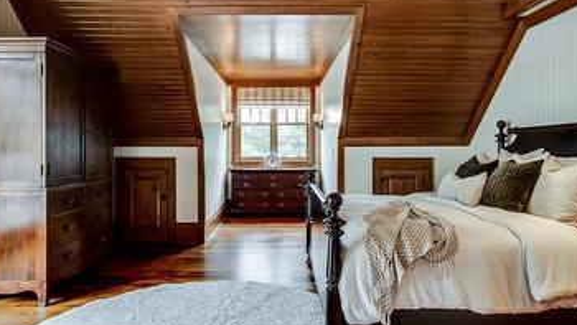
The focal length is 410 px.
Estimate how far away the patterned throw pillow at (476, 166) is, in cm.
369.1
